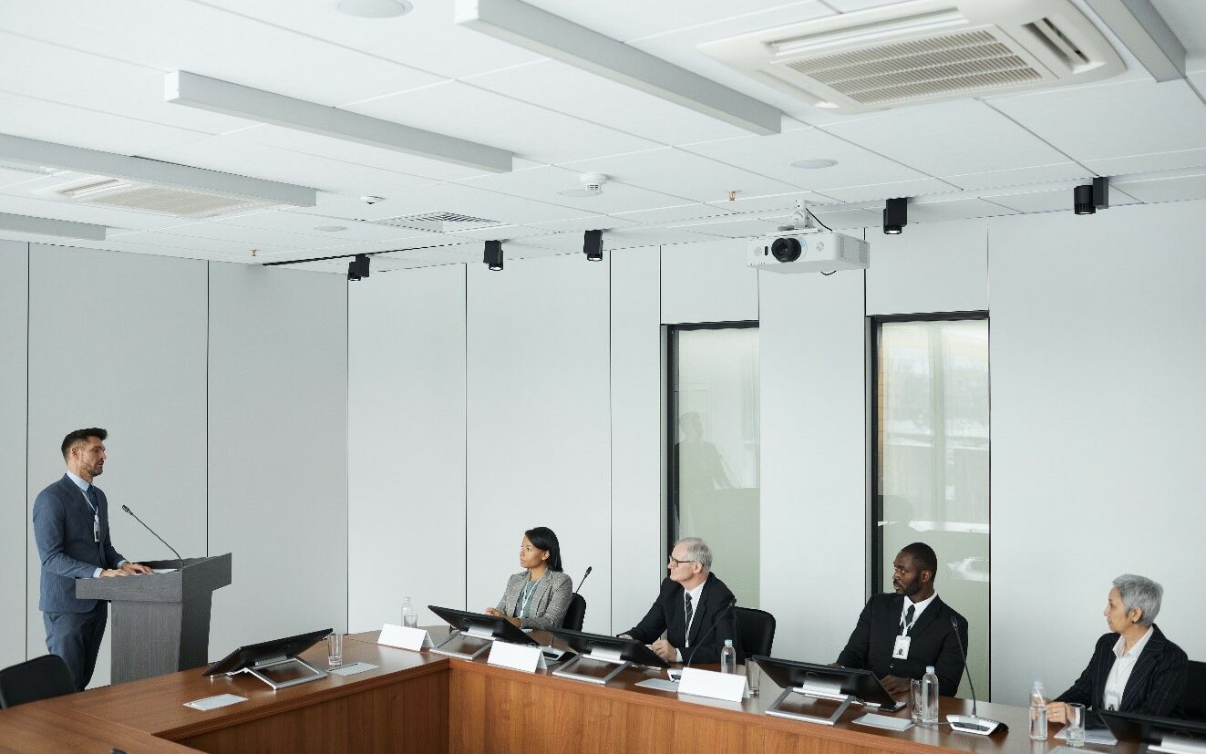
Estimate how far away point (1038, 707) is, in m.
3.838
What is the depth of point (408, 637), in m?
5.410
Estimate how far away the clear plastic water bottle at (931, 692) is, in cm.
404.7
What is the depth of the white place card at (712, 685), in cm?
443.8
